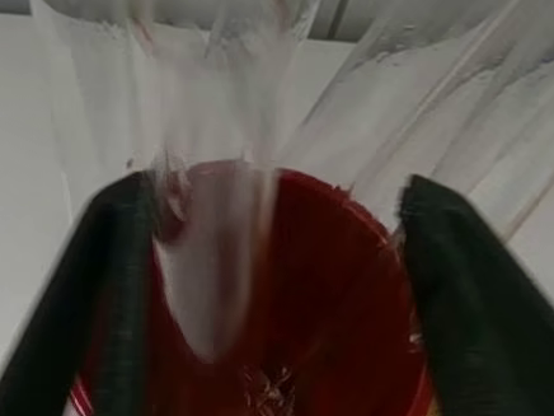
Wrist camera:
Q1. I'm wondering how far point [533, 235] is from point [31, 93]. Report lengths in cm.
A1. 19.7 cm

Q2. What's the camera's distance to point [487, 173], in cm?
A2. 32.8 cm

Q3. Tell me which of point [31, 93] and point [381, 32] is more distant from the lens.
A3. point [381, 32]

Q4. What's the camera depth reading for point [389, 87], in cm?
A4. 34.3 cm

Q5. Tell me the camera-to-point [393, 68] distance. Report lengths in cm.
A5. 35.0 cm

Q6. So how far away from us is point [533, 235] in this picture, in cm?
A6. 31.6 cm

